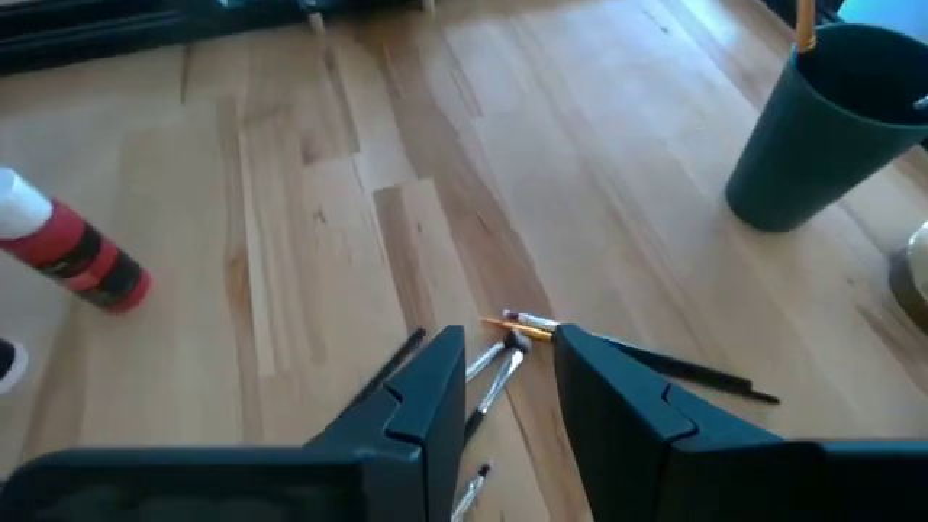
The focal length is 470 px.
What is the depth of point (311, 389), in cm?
26.2
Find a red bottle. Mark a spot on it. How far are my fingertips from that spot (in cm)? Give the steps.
Where the fingertips would meet: pixel (518, 340), depth: about 10.9 cm
Red bottle: pixel (50, 238), depth: about 22.9 cm
Ahead = object depth - fingertip depth = 22.9 - 10.9 = 12.0 cm
Right of the fingertips: about -21.9 cm
Down from the fingertips: about -2.9 cm
Straight-line distance = sqrt(ahead^2 + right^2 + down^2) = sqrt(12.0^2 + (-21.9)^2 + (-2.9)^2) = 25.1 cm
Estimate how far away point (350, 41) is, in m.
0.420
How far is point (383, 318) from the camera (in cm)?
28.4
